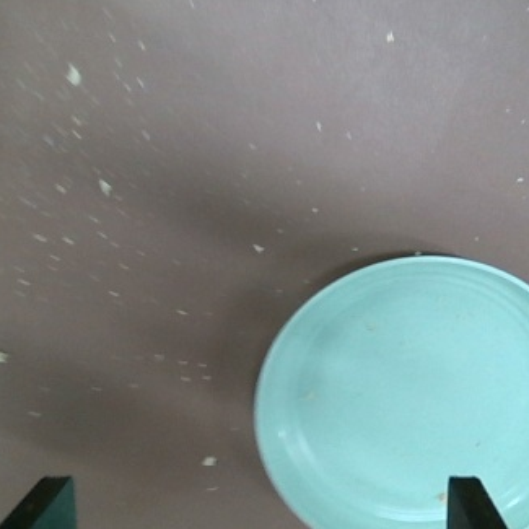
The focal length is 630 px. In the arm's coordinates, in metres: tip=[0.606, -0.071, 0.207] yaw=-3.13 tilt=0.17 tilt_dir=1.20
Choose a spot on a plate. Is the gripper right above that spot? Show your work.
Plate: pixel (425, 370)
Going straight down, the gripper lands at: (309, 265)
Error right in the image ≈ 0.069 m
Error up in the image ≈ -0.064 m
Image right, in the arm's axes = (cos(yaw), sin(yaw)) = (cos(-3.13), sin(-3.13)) = (-1.000, -0.012)
Image up, in the arm's axes = (-sin(yaw), cos(yaw)) = (0.012, -1.000)
Move = error right · image right + error up · image up = 0.069 · (-1.000, -0.012) + (-0.064) · (0.012, -1.000) = (-0.070, 0.063) m
New position = tip + move = (0.606, -0.071) + (-0.070, 0.063) = (0.536, -0.008) m
Length of the move = √((-0.070)² + 0.063²) = 0.094 m
Lined up (within 0.02 m)? 0.094 ≥ 0.02, so no
